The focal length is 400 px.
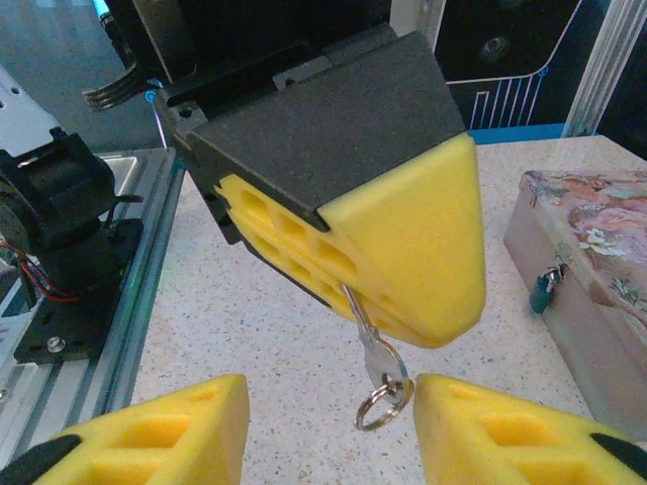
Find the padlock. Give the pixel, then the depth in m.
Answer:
(545, 289), 0.345 m

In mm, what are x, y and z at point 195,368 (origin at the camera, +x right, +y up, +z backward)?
(-110, -104, -336)

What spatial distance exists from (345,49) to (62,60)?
63.1 centimetres

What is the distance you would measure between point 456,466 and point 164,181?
1.942ft

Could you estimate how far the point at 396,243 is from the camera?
0.076m

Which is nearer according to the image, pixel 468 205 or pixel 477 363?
pixel 468 205

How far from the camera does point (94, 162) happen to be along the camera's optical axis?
1.113 ft

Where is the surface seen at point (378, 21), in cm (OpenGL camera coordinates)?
(1.4, 5.9, -10.3)

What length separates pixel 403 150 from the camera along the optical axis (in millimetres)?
77

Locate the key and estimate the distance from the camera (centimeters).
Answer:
(376, 356), 9.1 centimeters

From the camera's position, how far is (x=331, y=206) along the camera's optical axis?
7.2 centimetres

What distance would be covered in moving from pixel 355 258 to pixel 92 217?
13.65 inches

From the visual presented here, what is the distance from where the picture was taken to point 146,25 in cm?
8.7

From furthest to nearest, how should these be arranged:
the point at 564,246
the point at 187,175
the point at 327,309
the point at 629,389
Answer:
the point at 187,175
the point at 327,309
the point at 564,246
the point at 629,389

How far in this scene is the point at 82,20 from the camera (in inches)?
20.81

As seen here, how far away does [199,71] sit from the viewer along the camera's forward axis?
3.78 inches

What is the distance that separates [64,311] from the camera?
0.373 metres

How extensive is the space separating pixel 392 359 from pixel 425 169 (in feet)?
0.137

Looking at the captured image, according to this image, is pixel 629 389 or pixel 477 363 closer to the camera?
pixel 629 389
